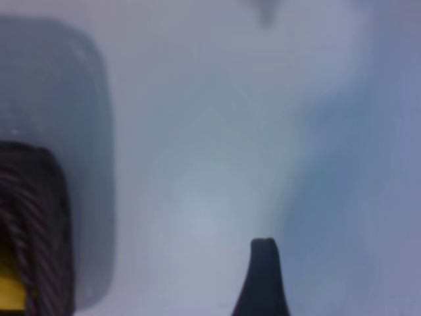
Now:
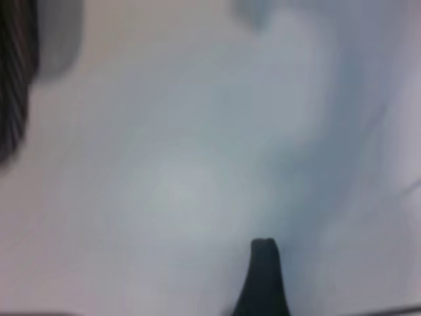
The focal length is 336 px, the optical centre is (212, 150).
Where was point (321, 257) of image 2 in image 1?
out of view
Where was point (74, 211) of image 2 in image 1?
out of view
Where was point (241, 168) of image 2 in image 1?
out of view
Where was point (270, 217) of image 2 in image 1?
out of view
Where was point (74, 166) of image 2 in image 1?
out of view
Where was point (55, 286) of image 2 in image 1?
out of view
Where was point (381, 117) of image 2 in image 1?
out of view
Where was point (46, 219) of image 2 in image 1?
out of view
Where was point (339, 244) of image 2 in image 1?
out of view
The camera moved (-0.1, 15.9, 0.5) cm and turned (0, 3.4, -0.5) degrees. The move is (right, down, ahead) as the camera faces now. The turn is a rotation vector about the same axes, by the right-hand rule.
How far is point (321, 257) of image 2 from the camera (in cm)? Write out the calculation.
Match in image 1: out of view, so can't triangulate
Depth by eye ~ 32.8 cm
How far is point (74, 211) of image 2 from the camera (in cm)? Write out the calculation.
Match in image 1: out of view, so can't triangulate
Depth by eye ~ 31.9 cm
